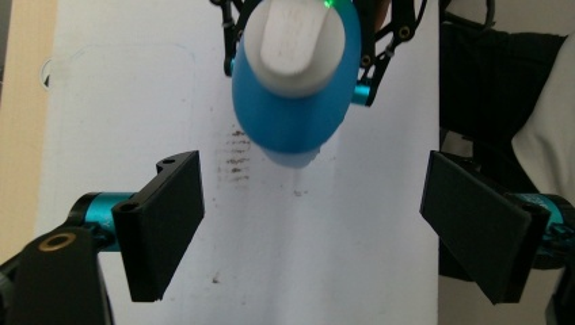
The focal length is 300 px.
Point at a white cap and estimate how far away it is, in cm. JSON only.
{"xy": [294, 33], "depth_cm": 9.5}
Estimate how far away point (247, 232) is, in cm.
35.4
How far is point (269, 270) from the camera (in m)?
0.35
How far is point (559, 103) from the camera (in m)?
0.40
